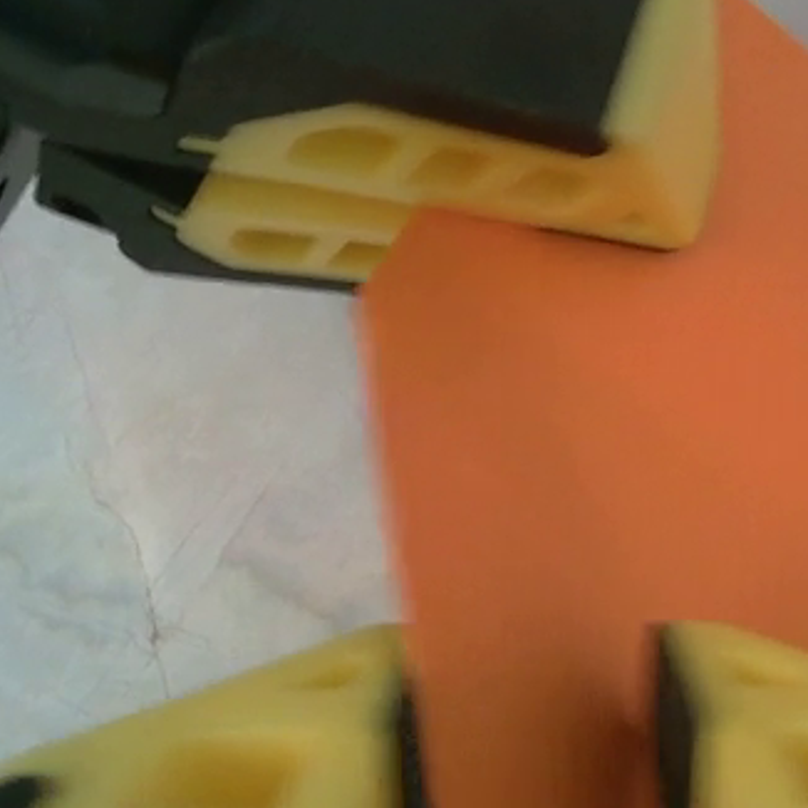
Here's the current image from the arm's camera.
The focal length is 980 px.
Reaching the orange paper @ (774, 427) means the fingers travel 0.030 metres right, 0.002 metres up and 0.039 metres forward.
